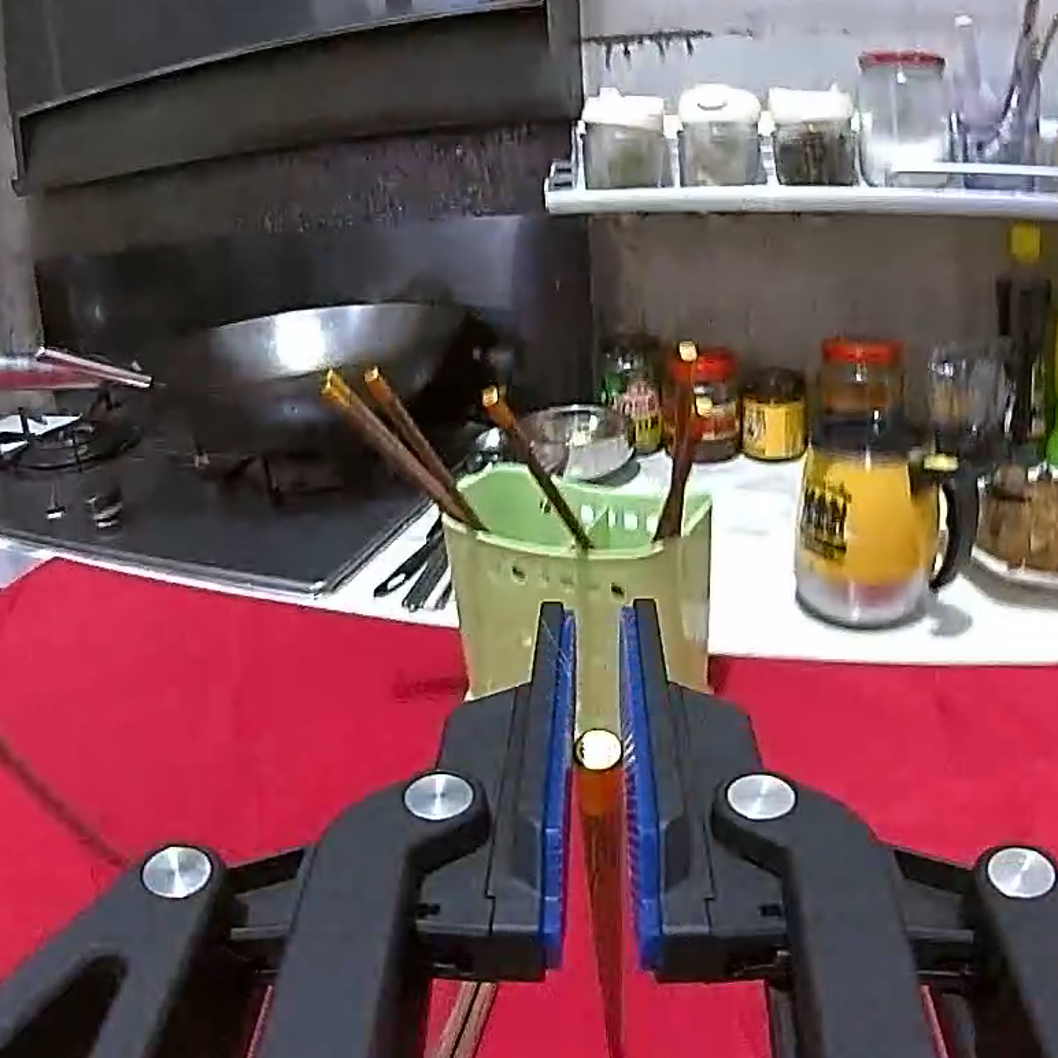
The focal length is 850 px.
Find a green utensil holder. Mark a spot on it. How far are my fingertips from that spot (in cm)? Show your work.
Where the fingertips would meet: at (598, 656), depth ≈ 12.9 cm
Green utensil holder: at (525, 559), depth ≈ 43.0 cm
Forward = object depth − fingertip depth = 43.0 − 12.9 = 30.1 cm
Right of the fingertips ≈ -3.5 cm
Down from the fingertips ≈ 3.3 cm
Straight-line distance = √(forward² + right² + down²) = √(30.1² + (-3.5)² + 3.3²) = 30.5 cm
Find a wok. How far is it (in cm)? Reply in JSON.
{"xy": [274, 392], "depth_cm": 68.7}
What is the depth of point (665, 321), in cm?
92.7
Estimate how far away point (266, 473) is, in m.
0.814
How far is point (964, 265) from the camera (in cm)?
81.9
